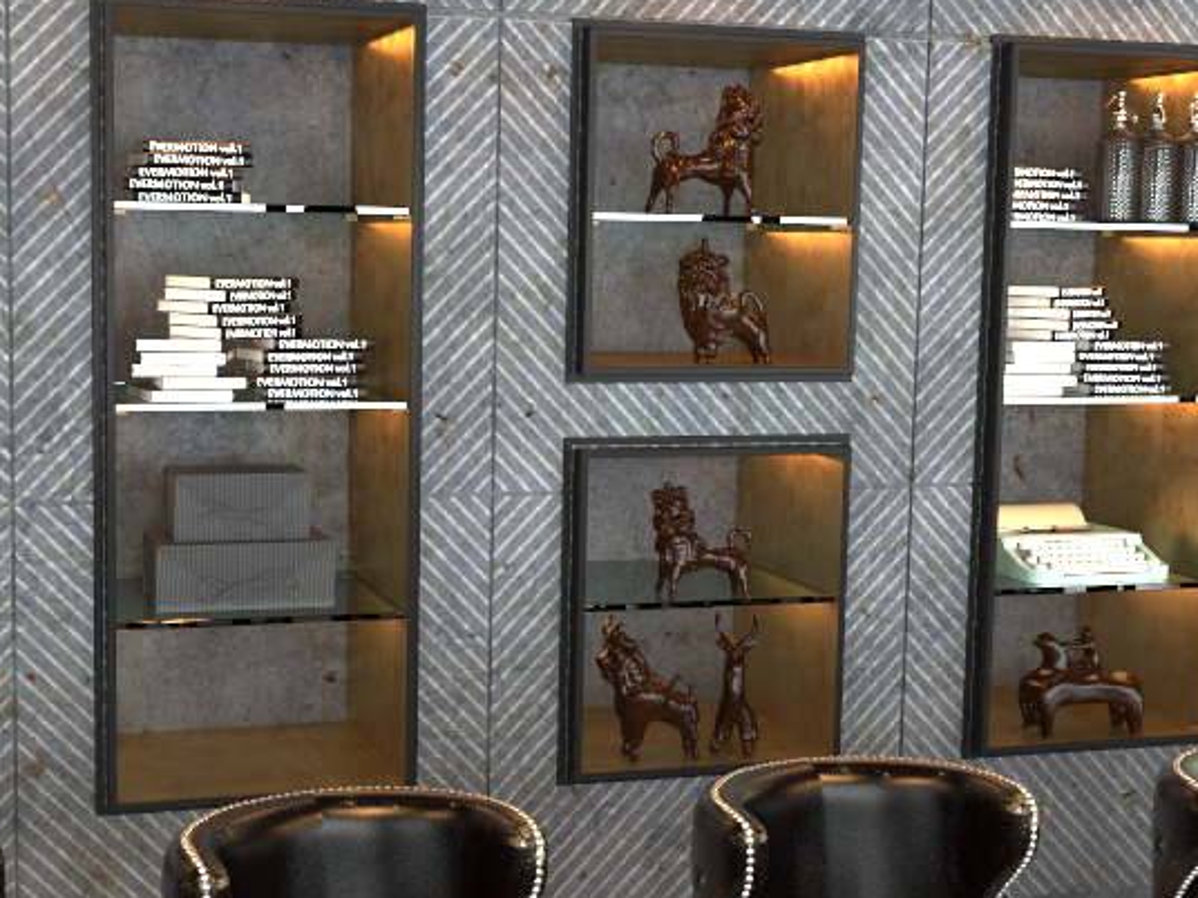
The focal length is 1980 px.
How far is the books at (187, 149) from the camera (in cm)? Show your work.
Edges: (137, 150), (252, 152)
Real size ≈ 26.6 cm
Size in the image = √((252 - 137)² + (152 - 150)²) = 115 px
Depth = focal length × real size / size in the image = 1980 × 26.6 / 115 = 458.0 cm
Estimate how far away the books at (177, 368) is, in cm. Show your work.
Edges: (132, 365), (222, 364)
Real size ≈ 20.7 cm
Size in the image = √((222 - 132)² + (365 - 364)²) = 90 px
Depth = focal length × real size / size in the image = 1980 × 20.7 / 90 = 455.4 cm
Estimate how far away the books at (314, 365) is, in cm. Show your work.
Edges: (249, 364), (364, 365)
Real size ≈ 27.5 cm
Size in the image = √((364 - 249)² + (365 - 364)²) = 115 px
Depth = focal length × real size / size in the image = 1980 × 27.5 / 115 = 473.5 cm
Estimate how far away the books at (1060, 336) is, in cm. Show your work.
Edges: (1007, 333), (1109, 334)
Real size ≈ 27.3 cm
Size in the image = √((1109 - 1007)² + (334 - 333)²) = 102 px
Depth = focal length × real size / size in the image = 1980 × 27.3 / 102 = 529.9 cm
